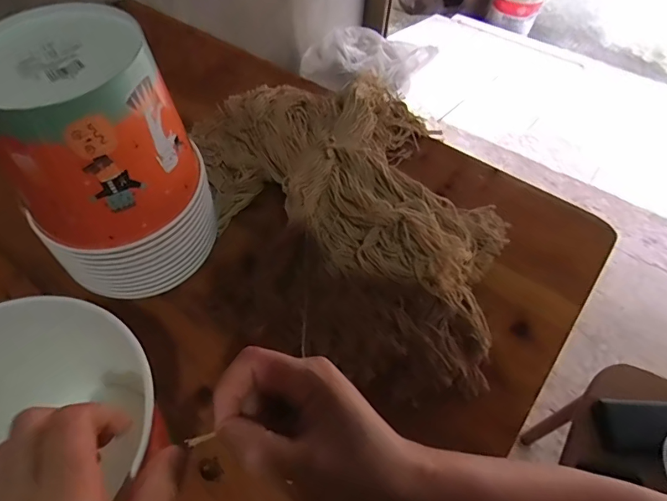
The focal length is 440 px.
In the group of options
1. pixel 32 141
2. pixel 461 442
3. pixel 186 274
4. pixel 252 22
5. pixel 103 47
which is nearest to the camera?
pixel 32 141

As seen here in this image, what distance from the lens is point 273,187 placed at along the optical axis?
1.680 feet

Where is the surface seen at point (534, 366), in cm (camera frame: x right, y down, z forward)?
(17.9, 10.4, 41.8)

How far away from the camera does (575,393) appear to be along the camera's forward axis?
1.113 m

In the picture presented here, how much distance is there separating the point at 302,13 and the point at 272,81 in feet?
2.331

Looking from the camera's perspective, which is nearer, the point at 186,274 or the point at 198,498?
the point at 198,498

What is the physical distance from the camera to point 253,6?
1.038 meters

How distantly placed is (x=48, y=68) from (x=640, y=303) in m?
1.446

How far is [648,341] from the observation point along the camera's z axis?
1.224 m

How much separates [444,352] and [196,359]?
0.218 m

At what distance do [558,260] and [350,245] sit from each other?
0.733 feet

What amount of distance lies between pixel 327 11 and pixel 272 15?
0.236 m

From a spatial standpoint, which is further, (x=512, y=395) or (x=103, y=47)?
(x=512, y=395)

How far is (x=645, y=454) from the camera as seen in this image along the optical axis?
64.7 cm

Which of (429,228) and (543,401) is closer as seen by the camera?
(429,228)

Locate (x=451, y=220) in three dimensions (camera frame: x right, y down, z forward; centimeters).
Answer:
(11.5, -2.9, 45.1)

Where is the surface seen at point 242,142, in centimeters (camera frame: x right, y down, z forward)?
(-11.2, -13.1, 53.0)

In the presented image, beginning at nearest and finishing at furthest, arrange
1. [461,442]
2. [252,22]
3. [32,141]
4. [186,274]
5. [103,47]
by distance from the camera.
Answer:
[32,141], [103,47], [461,442], [186,274], [252,22]

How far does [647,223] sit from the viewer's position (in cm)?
145.3

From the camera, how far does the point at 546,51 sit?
2391 millimetres

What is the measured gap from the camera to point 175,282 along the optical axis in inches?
16.92

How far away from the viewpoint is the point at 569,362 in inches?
45.44

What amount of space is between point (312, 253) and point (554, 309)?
0.241 meters
